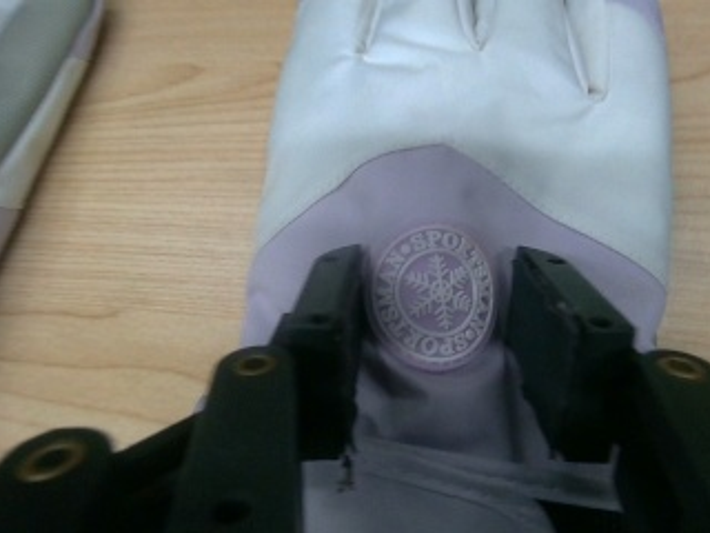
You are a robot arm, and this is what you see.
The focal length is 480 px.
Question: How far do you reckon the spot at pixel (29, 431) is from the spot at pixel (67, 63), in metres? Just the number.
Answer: 0.125

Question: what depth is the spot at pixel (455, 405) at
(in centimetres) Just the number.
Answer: 9.7

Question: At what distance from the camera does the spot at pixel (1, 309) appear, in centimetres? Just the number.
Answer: 16.1

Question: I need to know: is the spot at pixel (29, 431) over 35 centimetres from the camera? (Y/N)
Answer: N

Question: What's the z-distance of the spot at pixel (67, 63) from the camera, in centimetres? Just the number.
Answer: 17.9

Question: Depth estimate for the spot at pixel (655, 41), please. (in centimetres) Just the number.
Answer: 13.2

